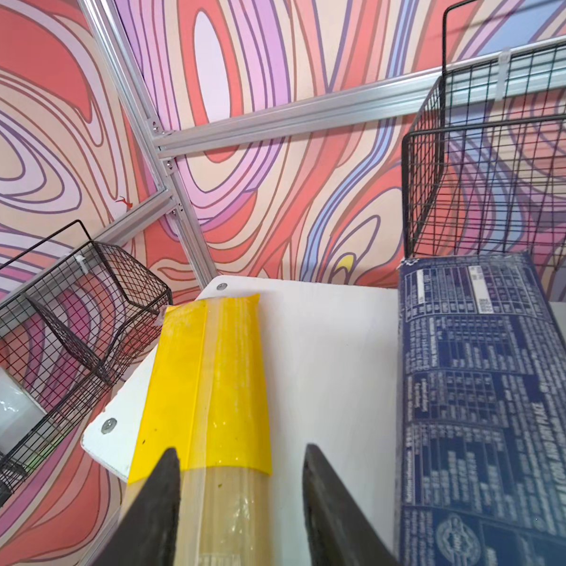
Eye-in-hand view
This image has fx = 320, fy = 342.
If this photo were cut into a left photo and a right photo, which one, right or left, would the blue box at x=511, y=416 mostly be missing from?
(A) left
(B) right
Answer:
A
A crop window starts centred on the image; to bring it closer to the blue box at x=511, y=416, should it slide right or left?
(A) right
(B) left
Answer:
A
